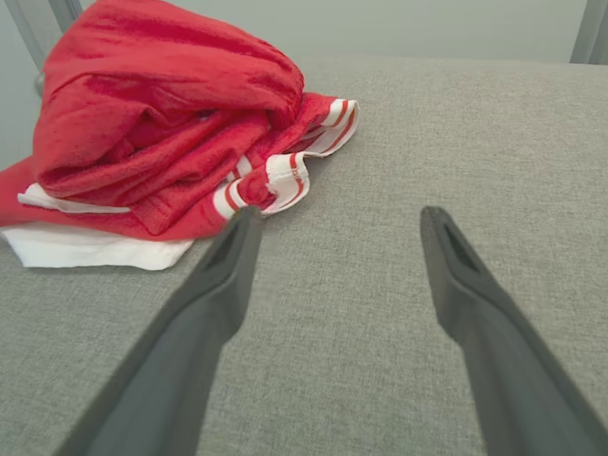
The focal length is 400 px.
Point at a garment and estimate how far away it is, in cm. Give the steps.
Location: (152, 121)
Edge pixels: (87, 266), (243, 31)
Apparent span = √((243 - 87)² + (266 - 31)²) = 282 px
Real span ≈ 15.7 cm
Distance from the camera = focal length × real span / apparent span = 400 × 15.7 / 282 = 22.3 cm
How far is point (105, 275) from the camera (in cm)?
20.2
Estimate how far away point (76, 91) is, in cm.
17.9
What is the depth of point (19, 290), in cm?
20.0
